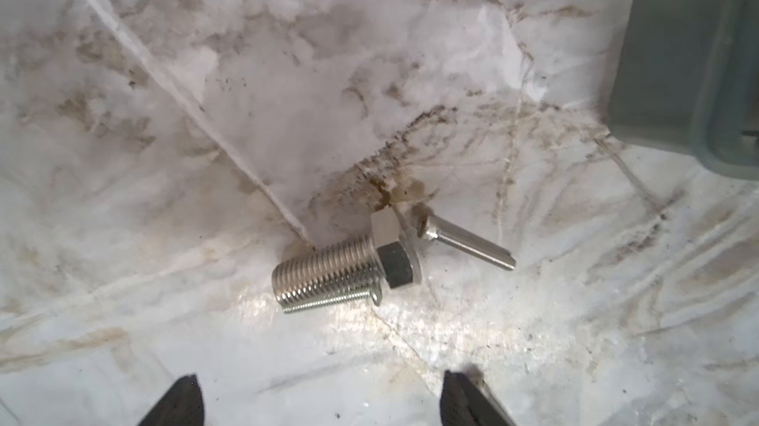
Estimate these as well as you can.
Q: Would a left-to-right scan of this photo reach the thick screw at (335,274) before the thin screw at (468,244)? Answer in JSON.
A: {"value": "yes"}
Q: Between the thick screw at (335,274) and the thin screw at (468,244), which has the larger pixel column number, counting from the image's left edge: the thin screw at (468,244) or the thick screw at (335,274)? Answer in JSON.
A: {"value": "the thin screw"}
